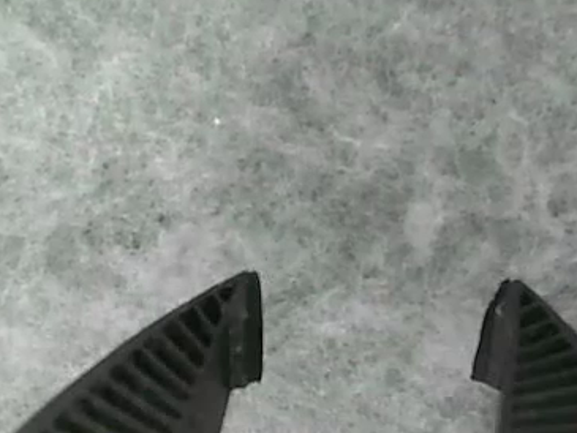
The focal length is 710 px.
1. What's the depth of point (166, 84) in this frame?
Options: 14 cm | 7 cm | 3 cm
14 cm
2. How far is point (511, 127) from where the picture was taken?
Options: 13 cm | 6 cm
13 cm
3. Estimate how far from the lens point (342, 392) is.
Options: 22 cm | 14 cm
14 cm
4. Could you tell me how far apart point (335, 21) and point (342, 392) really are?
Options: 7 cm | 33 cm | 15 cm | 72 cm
7 cm
